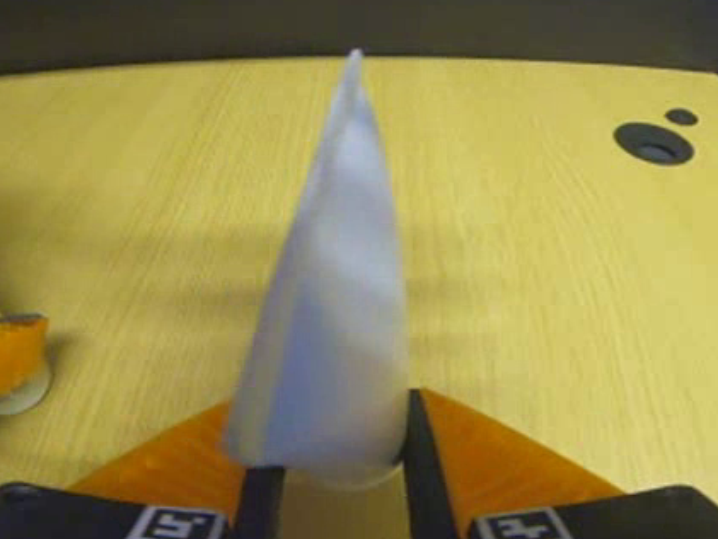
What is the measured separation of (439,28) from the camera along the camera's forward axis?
388 millimetres

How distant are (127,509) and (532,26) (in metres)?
0.463

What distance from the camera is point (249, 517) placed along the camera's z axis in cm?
8.5

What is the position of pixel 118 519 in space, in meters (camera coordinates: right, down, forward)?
(-0.041, 0.051, 0.072)

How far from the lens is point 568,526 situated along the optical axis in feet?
0.240

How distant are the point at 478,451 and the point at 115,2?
42.5cm

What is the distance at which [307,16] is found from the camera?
14.58 inches

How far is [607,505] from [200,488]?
0.080 meters

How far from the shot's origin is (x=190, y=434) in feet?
0.395

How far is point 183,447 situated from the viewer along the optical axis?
4.43 inches

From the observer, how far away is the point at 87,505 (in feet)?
0.242

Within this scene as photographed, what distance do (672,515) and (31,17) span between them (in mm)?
520

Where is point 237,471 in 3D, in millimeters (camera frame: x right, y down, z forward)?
(-26, 51, 104)

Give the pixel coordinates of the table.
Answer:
(611,285)

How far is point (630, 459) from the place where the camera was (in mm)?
183
